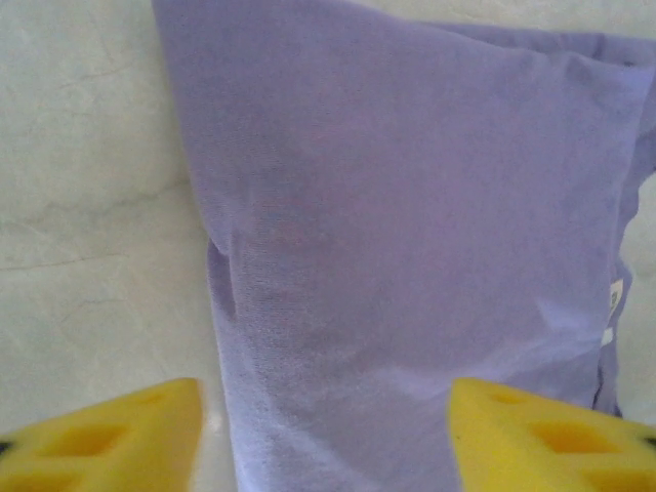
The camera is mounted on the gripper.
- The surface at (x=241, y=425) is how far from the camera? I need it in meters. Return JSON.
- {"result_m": 0.13}
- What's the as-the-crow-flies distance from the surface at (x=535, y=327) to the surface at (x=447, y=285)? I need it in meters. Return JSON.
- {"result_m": 0.05}
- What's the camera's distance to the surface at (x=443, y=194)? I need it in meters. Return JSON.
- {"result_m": 0.15}
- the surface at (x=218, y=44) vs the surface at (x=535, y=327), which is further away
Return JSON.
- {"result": "surface at (x=535, y=327)"}
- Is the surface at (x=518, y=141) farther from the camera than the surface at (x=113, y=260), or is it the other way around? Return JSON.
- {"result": "surface at (x=518, y=141)"}
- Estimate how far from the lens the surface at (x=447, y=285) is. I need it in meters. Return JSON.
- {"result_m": 0.15}
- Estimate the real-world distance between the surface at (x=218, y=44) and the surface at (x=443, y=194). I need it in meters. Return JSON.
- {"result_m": 0.09}
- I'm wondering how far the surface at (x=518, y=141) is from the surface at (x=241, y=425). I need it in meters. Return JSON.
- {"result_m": 0.15}
